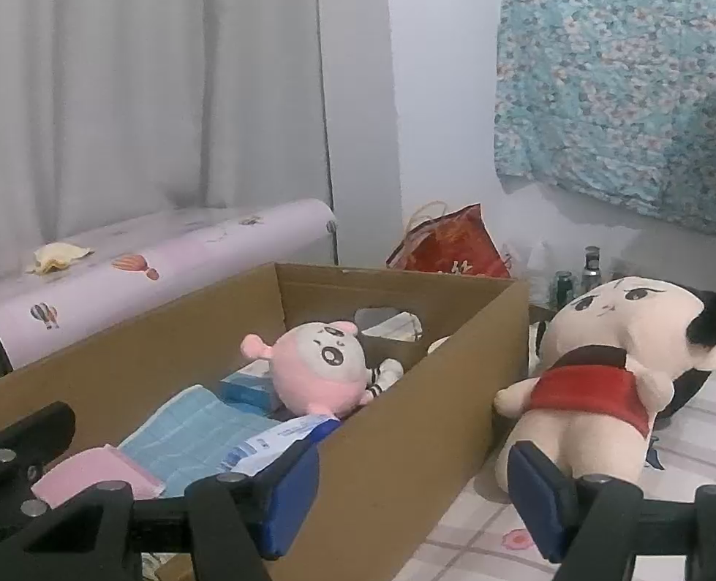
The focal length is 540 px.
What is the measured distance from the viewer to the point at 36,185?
3.871 feet

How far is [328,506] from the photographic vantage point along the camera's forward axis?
22.5 cm

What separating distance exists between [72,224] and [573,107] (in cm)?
145.6

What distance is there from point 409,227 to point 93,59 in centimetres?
94.8

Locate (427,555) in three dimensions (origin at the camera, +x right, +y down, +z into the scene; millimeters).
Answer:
(38, 152, 288)

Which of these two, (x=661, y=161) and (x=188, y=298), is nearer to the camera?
(x=188, y=298)

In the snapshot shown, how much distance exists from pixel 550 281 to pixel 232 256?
1090 mm

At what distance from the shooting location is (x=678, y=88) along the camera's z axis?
1.289 meters

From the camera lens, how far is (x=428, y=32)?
1.415 meters

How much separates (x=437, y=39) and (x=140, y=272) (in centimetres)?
106.7

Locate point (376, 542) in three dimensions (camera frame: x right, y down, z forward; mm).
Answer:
(7, 127, 258)

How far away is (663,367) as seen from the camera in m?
0.308

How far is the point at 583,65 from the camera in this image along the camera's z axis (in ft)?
4.804

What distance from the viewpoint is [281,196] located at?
1.532m

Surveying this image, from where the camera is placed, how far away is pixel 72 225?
4.164ft

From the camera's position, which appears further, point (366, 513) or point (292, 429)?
point (292, 429)

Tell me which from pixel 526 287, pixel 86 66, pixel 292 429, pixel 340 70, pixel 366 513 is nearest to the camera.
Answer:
pixel 366 513

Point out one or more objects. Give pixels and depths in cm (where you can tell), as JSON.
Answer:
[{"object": "folded blue towel", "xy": [191, 429], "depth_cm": 44.3}, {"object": "red bib", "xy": [600, 374], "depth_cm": 31.0}, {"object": "pink cloth", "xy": [96, 476]}, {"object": "pink plush", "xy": [322, 370], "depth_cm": 43.7}, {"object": "open cardboard box", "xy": [425, 403], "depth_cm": 29.2}]
